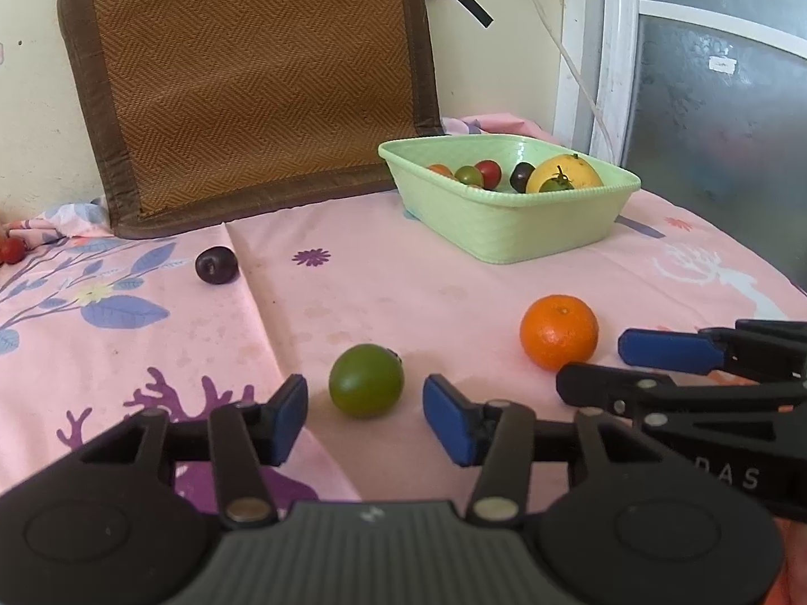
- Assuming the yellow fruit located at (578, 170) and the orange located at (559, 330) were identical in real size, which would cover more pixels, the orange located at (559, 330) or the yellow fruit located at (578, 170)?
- The orange
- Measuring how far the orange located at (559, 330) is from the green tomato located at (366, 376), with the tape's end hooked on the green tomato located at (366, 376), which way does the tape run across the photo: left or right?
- Right
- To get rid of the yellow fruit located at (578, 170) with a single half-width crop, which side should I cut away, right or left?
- Right
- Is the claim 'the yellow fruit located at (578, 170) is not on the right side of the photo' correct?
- No
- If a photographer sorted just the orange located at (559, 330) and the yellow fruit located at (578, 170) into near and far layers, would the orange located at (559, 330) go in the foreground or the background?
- The foreground
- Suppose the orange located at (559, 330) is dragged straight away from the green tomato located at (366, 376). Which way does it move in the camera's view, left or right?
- Right
